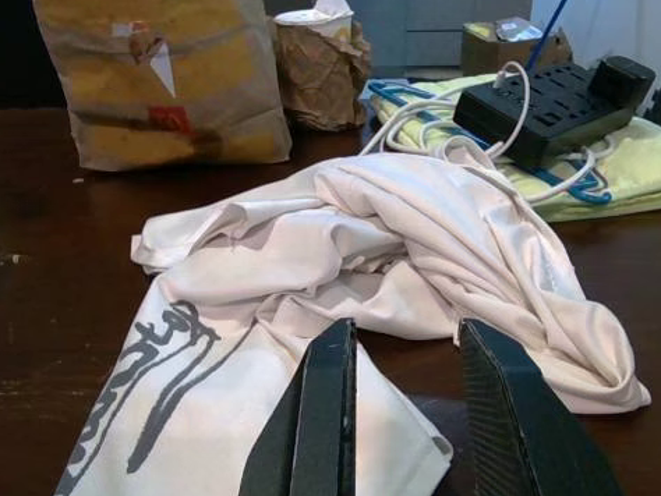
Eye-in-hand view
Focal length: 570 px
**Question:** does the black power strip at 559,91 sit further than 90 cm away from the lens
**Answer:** No

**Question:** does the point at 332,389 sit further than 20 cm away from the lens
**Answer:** No

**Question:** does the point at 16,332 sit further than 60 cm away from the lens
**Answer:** No

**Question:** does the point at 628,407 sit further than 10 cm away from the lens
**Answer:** Yes

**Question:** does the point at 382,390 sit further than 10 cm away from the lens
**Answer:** Yes

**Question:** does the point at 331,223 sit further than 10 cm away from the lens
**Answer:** Yes

